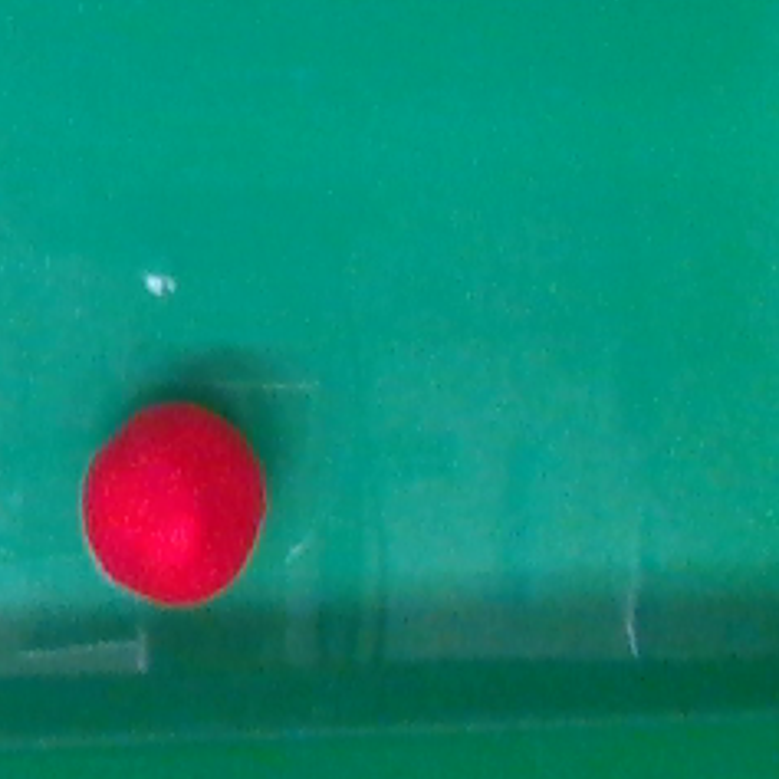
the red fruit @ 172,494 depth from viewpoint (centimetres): 31.4
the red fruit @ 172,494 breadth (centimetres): 2.9
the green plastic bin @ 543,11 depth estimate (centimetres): 32.5
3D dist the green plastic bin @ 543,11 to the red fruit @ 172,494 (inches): 3.8
